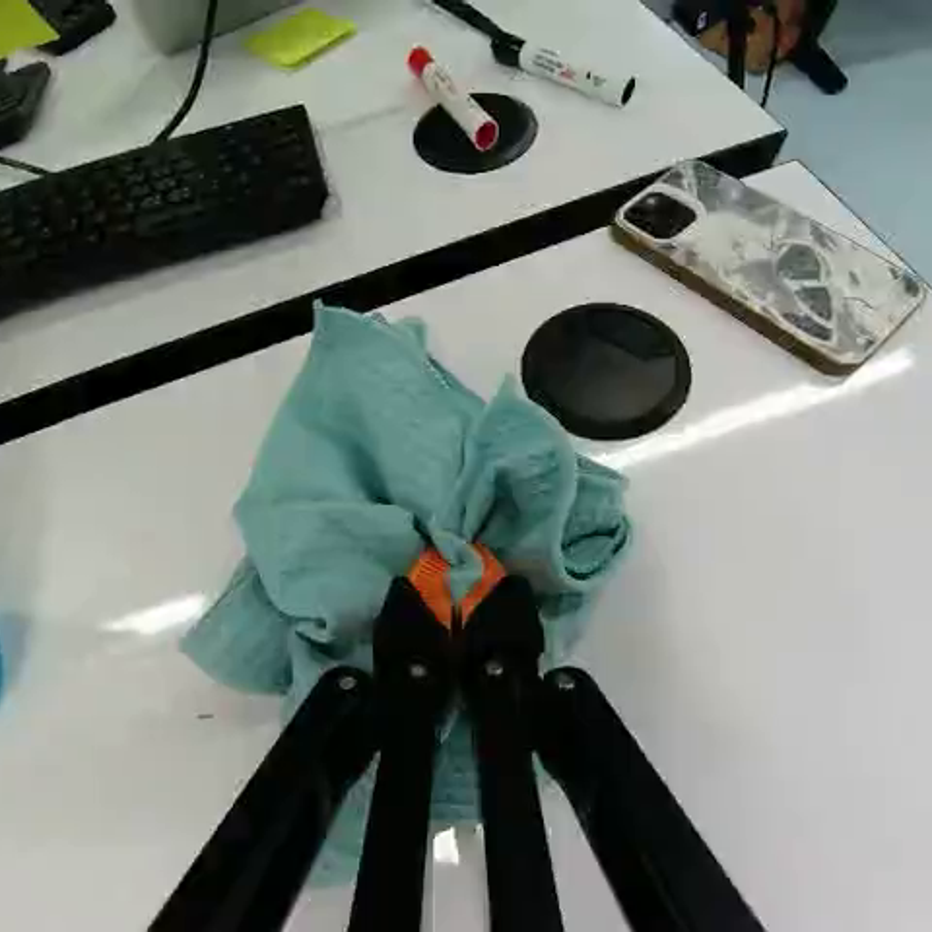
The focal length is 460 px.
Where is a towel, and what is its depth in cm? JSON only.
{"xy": [348, 445], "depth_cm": 16.5}
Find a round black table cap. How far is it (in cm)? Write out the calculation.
Position in the image: (604, 369)
Opposite edges: (521, 371), (690, 371)
Size in pixels = 690 - 521 = 169 px
Real size: about 8.9 cm
Distance from the camera = focal length * real size / size in pixels = 460 * 8.9 / 169 = 24.2 cm
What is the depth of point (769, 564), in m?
0.208
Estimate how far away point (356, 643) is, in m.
0.153
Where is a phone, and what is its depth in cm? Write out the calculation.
Position in the image: (769, 261)
Opposite edges: (632, 198), (894, 333)
Size in pixels = sqrt((894 - 632)^2 + (333 - 198)^2) = 295 px
Real size: about 16.2 cm
Distance from the camera = focal length * real size / size in pixels = 460 * 16.2 / 295 = 25.3 cm
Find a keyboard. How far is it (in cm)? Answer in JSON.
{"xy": [68, 220], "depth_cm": 30.0}
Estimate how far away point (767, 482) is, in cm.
22.2
